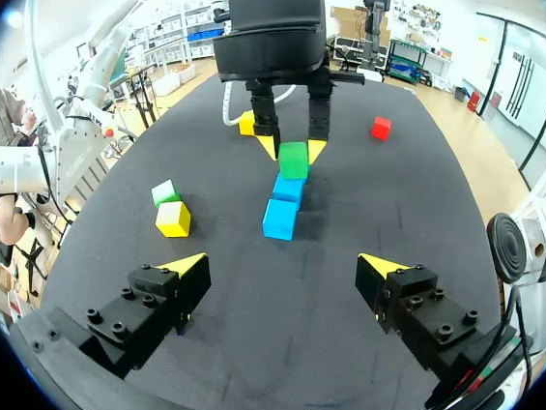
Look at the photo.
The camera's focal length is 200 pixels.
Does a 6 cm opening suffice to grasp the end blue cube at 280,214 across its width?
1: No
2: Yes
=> 2: Yes
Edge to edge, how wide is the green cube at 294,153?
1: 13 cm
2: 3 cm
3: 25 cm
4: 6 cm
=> 2: 3 cm
